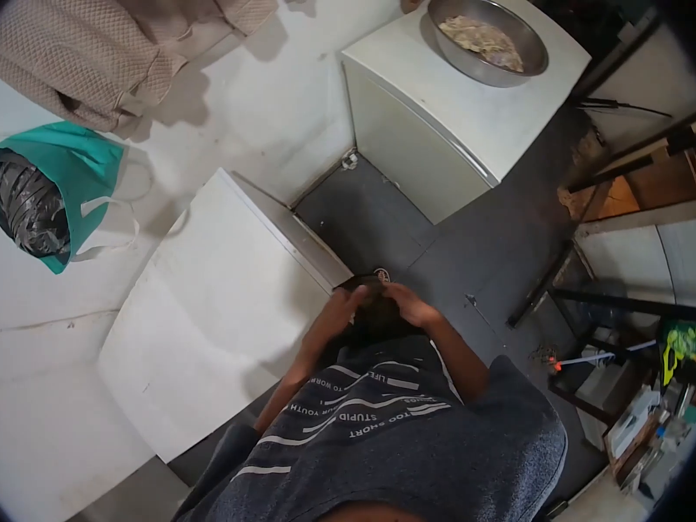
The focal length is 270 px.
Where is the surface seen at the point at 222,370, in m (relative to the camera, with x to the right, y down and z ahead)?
(-0.364, 0.324, 0.679)

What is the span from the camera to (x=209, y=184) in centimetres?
68.5

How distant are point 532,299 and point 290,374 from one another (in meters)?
1.505

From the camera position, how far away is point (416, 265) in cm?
144.7

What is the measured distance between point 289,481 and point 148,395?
0.903 meters

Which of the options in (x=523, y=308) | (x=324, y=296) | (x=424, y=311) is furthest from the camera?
(x=523, y=308)

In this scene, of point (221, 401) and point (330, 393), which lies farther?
point (221, 401)

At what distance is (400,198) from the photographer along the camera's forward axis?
1.434 meters

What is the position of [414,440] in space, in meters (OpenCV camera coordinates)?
(0.068, 0.175, 0.212)

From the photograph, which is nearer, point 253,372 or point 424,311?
point 424,311

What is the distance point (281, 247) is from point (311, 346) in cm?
29.1

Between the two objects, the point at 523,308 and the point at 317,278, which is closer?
the point at 317,278

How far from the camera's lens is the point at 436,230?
1.417 metres

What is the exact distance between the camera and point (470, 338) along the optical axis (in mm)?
1378

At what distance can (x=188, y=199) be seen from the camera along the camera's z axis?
28.66 inches

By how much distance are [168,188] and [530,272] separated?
179.7 centimetres

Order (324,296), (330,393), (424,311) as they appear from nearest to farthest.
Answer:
(330,393) → (424,311) → (324,296)

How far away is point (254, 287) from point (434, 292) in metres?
1.047

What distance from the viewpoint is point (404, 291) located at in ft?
1.854

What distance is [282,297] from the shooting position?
65.5 centimetres

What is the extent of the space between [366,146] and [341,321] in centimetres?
112.9

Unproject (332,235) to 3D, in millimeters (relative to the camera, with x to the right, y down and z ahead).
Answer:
(-89, -144, 1502)

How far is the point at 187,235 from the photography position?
68.7 cm
